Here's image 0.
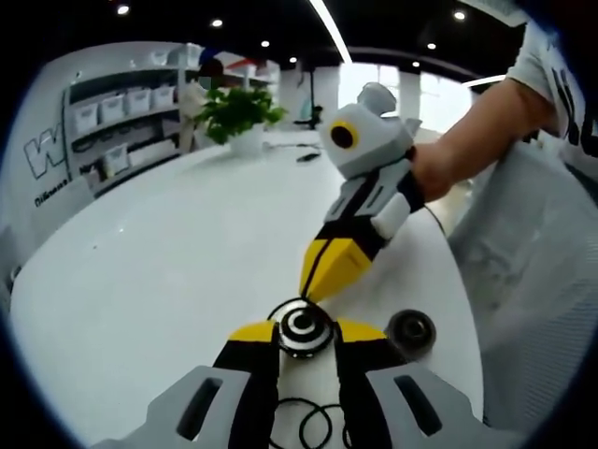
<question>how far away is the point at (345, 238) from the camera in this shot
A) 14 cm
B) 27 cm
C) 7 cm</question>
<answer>A) 14 cm</answer>
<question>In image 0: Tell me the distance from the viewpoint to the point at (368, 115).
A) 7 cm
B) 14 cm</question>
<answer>B) 14 cm</answer>
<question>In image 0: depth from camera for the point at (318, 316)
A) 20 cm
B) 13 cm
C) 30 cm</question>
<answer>B) 13 cm</answer>
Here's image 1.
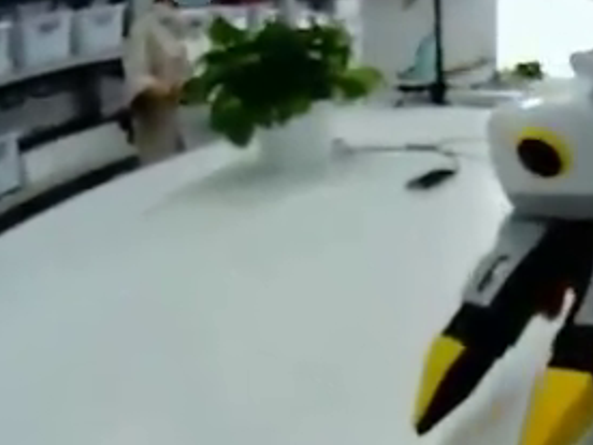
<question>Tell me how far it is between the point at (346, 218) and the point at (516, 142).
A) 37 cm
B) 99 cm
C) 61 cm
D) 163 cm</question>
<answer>A) 37 cm</answer>
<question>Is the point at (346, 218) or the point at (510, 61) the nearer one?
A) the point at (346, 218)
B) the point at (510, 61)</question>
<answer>A) the point at (346, 218)</answer>
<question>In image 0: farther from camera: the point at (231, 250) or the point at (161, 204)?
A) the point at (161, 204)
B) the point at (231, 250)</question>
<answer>A) the point at (161, 204)</answer>
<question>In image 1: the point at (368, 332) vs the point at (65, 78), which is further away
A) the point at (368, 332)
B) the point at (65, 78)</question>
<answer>B) the point at (65, 78)</answer>
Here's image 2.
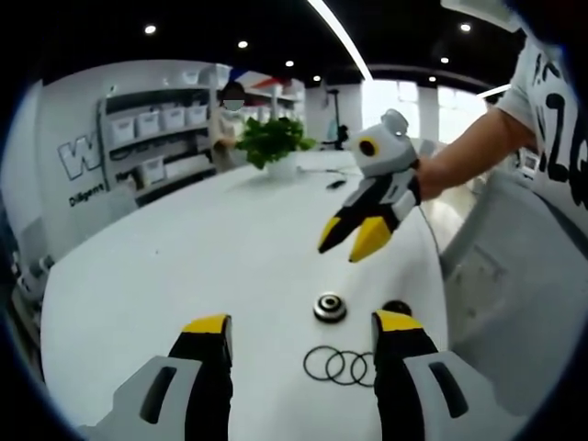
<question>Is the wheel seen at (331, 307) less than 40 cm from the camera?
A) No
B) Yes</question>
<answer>B) Yes</answer>
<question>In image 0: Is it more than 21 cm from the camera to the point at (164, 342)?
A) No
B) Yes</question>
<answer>A) No</answer>
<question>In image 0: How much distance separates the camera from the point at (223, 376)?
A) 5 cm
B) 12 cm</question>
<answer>A) 5 cm</answer>
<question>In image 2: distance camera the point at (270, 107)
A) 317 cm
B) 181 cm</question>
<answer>A) 317 cm</answer>
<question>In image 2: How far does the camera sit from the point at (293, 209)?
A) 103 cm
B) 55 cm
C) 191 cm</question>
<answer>B) 55 cm</answer>
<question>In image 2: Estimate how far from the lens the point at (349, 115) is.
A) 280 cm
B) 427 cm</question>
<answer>B) 427 cm</answer>
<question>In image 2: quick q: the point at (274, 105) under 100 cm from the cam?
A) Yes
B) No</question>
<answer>B) No</answer>
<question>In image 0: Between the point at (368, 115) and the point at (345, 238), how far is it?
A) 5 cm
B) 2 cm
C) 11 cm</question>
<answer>C) 11 cm</answer>
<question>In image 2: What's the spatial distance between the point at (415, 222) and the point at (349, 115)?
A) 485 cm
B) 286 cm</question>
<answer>A) 485 cm</answer>
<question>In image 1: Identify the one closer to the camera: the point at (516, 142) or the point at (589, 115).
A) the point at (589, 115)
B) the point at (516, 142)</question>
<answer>A) the point at (589, 115)</answer>
